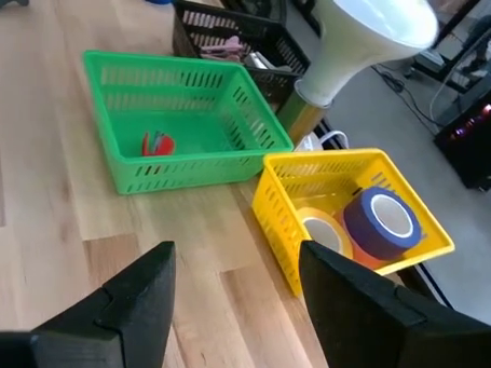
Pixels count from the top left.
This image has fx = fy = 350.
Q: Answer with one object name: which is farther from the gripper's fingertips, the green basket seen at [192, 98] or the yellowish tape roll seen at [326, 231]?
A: The green basket.
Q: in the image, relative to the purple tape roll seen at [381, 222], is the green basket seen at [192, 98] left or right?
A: Left.
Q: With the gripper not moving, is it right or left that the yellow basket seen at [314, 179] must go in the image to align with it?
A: Left.
